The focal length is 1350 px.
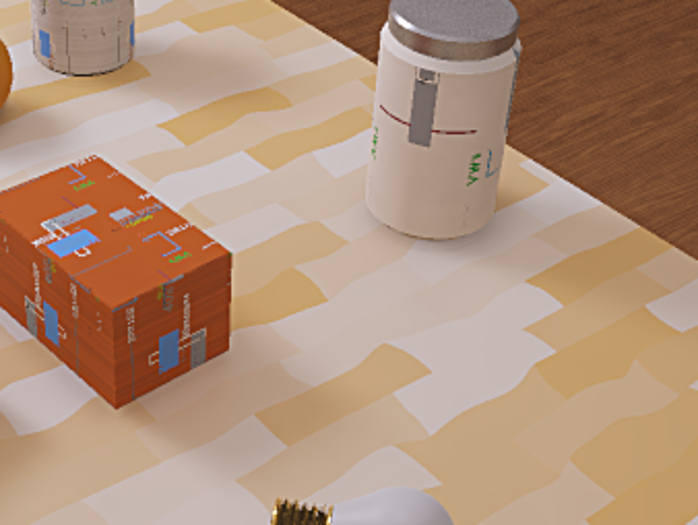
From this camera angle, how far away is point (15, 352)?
0.717 m

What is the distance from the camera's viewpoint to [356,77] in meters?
0.988

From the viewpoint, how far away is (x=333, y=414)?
2.288 ft

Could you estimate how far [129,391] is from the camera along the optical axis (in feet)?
2.252

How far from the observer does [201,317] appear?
0.699 meters

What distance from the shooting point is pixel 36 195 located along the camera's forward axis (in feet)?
2.358

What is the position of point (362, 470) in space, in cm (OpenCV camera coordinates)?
(0.7, 10.2, 66.7)

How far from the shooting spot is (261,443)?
67.6 centimetres

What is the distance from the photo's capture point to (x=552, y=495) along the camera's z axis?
663 mm

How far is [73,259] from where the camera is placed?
676mm
